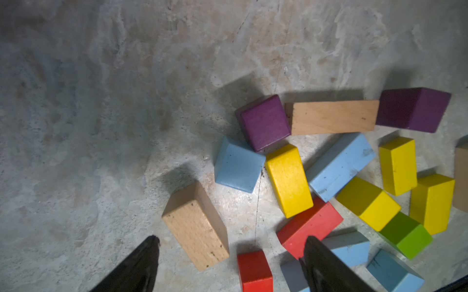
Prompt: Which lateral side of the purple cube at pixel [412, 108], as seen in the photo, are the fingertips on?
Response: Left

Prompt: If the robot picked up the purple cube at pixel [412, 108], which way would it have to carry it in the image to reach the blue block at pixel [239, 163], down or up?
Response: Down

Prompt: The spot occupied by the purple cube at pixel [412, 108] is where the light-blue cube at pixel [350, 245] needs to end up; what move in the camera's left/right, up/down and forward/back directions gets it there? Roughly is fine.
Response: Right: 1 cm, up: 13 cm, back: 5 cm

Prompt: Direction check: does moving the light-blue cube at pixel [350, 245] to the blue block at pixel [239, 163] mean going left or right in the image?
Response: Left

